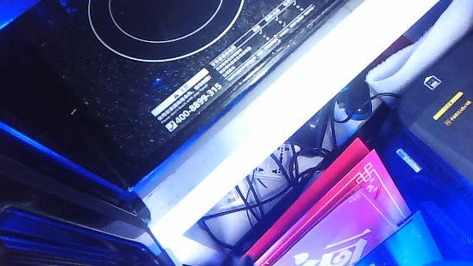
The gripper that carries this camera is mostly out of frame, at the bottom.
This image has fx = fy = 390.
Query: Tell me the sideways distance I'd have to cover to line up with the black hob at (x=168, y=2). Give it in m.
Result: 0.103 m to the left.
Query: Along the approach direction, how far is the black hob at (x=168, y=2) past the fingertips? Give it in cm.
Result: 32.7 cm.
